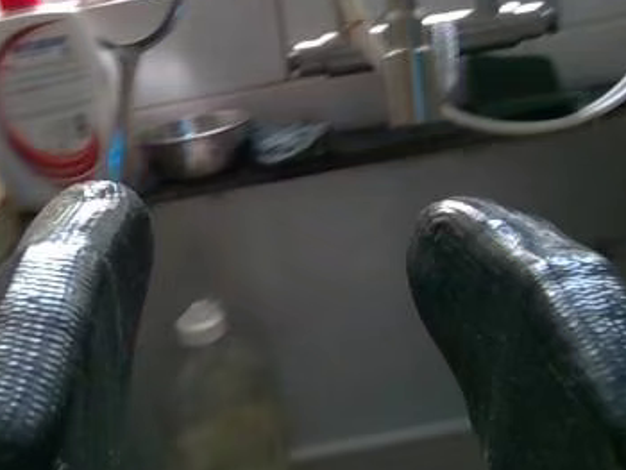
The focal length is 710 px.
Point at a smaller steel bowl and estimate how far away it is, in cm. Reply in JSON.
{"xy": [201, 145], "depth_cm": 49.4}
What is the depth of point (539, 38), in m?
0.539
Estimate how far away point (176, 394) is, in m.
0.463
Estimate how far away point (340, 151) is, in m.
0.501
